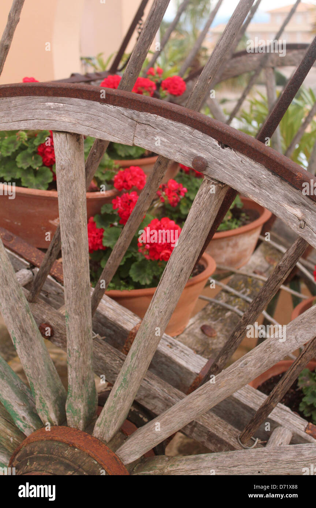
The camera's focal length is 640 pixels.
Say the depth of the pot rim @ (x=151, y=291). Use cm.
Answer:
About 136.7 cm
How far does the pot rim @ (x=151, y=291) sit from the wooden spoke @ (x=76, y=276) in cm?
Answer:
About 32.1 cm
Can you tell how far the wooden spoke @ (x=76, y=276) is from the camera in cm?
Answer:
About 107.3 cm
The point at (x=139, y=110) — depth in cm?
Answer:
About 96.7 cm
Looking at this photo, what's the depth of the point at (x=42, y=158) in cm?
Answer:
About 152.1 cm
How much distance lies between the point at (x=139, y=110) and the point at (x=283, y=164), point to point in cm?
Answer:
About 23.2 cm
Find which of the point at (x=51, y=412) and the point at (x=283, y=164) lies farther from the camera.
Answer:
The point at (x=51, y=412)
